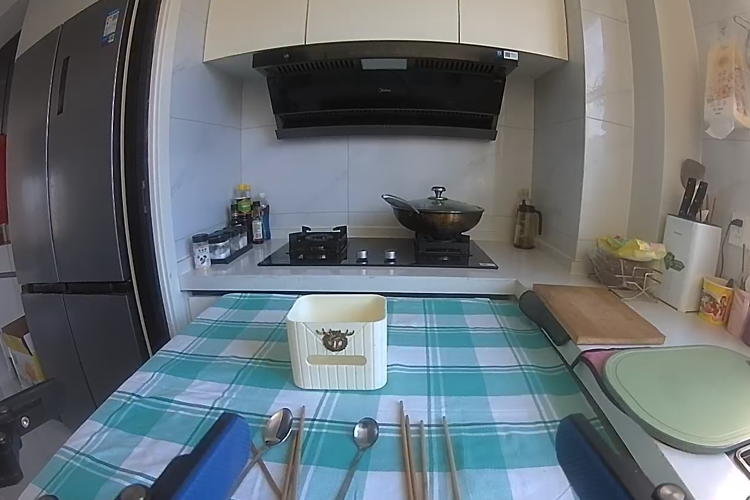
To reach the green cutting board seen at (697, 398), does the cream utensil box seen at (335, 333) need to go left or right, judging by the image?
right
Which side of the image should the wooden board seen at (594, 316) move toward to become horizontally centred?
left
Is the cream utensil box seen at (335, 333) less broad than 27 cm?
Yes
